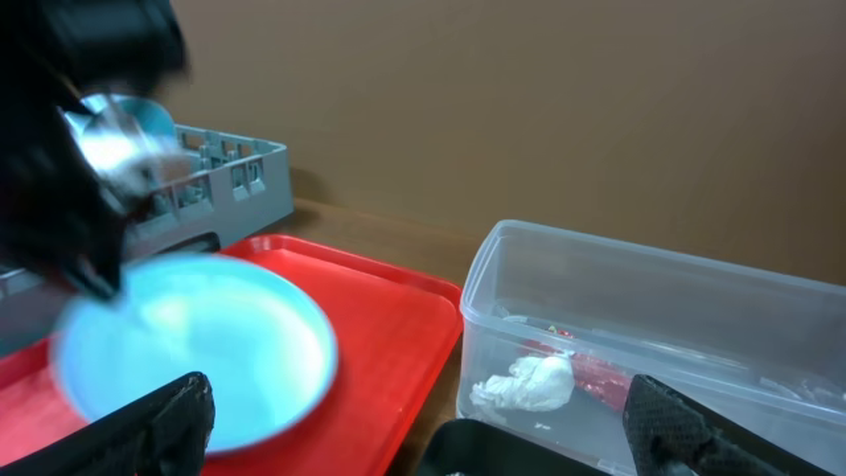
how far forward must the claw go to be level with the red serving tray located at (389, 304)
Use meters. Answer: 0.307 m.
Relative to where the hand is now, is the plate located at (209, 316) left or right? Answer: Left.
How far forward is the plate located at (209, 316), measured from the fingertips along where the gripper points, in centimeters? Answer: 23.4 cm.
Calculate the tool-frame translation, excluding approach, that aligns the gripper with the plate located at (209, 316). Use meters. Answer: 0.183 m left; 0.146 m down.
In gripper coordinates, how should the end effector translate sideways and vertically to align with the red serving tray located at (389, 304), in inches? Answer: 1.3 in left; 7.1 in down.
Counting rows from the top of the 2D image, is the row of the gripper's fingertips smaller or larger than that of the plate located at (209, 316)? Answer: Larger.
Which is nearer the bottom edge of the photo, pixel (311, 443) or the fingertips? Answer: Pixel (311, 443).
